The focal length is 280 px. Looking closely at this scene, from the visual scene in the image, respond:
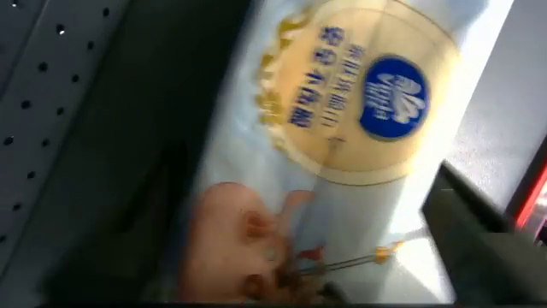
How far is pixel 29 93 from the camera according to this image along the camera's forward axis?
17.0cm

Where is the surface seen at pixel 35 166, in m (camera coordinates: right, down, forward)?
(-0.163, 0.006, 0.191)

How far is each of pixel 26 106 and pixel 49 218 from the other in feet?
0.28

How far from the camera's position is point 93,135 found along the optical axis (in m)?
0.20

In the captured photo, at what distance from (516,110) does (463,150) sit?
3.6cm

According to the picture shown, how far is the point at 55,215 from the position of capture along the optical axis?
0.686 feet

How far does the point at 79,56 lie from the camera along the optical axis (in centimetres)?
18.6

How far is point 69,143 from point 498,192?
0.29 metres

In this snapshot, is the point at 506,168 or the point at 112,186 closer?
the point at 506,168

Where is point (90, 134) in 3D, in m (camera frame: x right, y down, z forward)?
(-0.134, -0.017, 0.204)

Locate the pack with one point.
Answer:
(359, 111)

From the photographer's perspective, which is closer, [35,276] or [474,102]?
[474,102]

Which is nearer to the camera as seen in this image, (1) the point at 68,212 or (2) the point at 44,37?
(2) the point at 44,37

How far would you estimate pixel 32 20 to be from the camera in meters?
0.16

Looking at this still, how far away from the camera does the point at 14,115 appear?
168 millimetres

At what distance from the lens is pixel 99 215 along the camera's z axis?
0.21 metres

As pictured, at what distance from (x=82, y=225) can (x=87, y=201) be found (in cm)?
2.1
